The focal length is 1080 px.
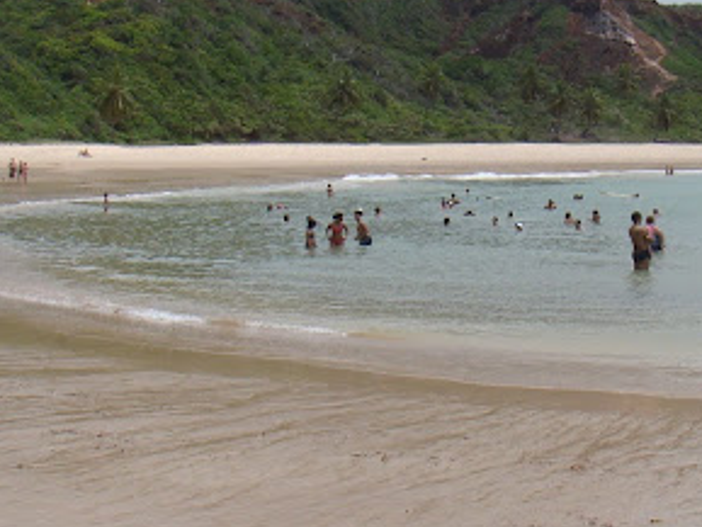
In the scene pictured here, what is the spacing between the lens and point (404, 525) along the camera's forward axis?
5612mm

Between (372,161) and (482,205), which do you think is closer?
(482,205)

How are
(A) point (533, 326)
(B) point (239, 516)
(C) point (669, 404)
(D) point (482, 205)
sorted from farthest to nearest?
(D) point (482, 205) → (A) point (533, 326) → (C) point (669, 404) → (B) point (239, 516)

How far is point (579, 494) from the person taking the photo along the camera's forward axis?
20.2ft

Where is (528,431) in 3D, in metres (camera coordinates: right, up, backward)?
(1.29, -1.21, -7.75)

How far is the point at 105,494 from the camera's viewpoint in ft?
20.6

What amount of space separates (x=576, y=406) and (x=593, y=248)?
16.0 meters

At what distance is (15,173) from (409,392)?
40.7 m

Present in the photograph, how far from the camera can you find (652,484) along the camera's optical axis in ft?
20.7

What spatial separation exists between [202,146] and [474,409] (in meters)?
61.6

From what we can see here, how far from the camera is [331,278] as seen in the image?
61.6 ft

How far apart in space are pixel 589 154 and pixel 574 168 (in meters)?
8.80

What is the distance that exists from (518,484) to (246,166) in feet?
184

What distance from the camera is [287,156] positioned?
216 ft

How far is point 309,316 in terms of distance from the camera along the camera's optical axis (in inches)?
561

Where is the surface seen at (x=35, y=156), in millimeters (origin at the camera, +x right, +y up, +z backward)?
(-16225, 5574, -58032)

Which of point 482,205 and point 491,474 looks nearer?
point 491,474

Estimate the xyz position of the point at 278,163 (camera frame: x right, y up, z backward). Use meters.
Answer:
(-4.07, 5.72, -62.68)

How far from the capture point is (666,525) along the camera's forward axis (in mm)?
5508

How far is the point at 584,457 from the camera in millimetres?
6991

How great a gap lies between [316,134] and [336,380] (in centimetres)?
7100

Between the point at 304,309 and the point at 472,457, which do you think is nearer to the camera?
the point at 472,457

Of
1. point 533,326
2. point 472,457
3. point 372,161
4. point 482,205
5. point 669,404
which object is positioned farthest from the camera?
point 372,161
